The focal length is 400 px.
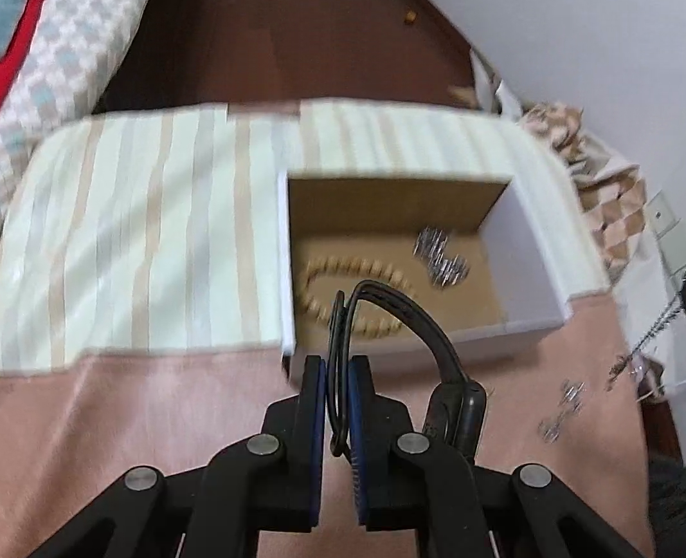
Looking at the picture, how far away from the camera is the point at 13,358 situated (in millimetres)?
218

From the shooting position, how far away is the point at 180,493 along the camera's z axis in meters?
0.070

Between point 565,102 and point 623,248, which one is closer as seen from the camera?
point 623,248

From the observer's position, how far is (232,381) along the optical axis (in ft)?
0.821

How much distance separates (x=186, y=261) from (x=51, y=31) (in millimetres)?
500

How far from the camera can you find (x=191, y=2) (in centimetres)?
135.2

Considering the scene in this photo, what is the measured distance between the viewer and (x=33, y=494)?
17.1cm

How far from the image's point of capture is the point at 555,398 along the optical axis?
0.275 m

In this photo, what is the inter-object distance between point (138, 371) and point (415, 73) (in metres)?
1.335

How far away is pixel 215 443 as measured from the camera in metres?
0.229

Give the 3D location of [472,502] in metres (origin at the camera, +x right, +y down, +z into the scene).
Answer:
(0.025, 0.043, 0.064)

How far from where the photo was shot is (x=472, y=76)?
1301 millimetres

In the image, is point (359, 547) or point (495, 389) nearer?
point (359, 547)

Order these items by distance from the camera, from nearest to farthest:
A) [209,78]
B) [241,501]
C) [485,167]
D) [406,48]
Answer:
[241,501], [485,167], [209,78], [406,48]

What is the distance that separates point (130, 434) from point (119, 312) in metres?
0.088

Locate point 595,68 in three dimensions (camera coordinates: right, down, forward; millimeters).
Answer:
(659, -534, 759)

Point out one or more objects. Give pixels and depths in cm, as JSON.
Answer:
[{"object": "open white cardboard box", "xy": [522, 334], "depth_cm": 23.1}, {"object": "striped cloth", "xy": [137, 239], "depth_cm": 28.1}, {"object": "black smartwatch", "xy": [452, 394], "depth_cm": 12.3}]

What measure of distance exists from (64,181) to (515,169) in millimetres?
460
